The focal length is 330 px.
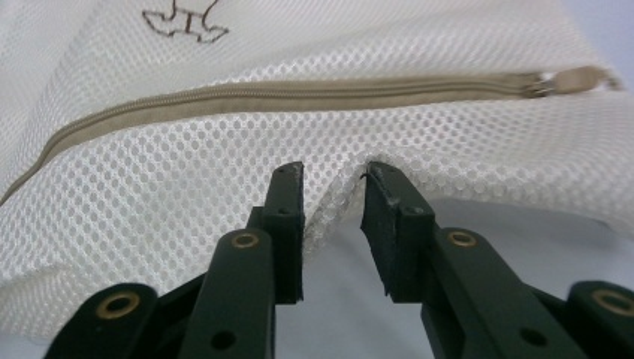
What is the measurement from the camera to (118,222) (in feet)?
0.39

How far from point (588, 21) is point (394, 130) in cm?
14.5

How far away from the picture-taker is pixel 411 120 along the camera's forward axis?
0.428ft

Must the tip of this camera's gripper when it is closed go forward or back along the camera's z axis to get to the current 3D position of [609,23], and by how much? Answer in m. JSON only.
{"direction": "forward", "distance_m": 0.062}

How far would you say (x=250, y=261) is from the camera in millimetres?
65

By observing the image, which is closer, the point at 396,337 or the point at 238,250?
the point at 238,250

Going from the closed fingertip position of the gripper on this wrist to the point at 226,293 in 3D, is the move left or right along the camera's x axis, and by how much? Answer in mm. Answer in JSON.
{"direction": "left", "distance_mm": 24}

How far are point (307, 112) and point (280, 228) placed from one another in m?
0.07

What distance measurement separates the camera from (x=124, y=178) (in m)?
0.12

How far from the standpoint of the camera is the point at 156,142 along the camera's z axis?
0.12 m

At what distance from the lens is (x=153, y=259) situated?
0.12m

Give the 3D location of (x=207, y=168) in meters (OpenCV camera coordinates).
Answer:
(-0.042, -0.004, 0.125)

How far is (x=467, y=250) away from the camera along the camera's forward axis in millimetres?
68

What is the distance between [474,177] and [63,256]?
5.79 inches

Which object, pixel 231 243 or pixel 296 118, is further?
pixel 296 118

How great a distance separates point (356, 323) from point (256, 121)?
0.09 meters

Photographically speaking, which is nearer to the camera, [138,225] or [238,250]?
[238,250]

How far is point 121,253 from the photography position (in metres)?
0.12

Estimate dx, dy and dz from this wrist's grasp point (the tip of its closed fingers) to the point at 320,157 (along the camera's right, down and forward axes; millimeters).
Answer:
(-7, -15, 12)

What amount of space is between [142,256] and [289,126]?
2.89 inches

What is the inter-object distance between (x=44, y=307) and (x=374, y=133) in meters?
0.14

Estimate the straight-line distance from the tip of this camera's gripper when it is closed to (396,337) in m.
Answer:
0.06

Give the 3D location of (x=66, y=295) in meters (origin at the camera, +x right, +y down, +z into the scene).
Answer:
(-0.091, 0.042, 0.118)

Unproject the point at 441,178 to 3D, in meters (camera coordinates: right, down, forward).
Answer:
(0.041, 0.000, 0.106)

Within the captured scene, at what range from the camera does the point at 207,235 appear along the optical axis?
120mm
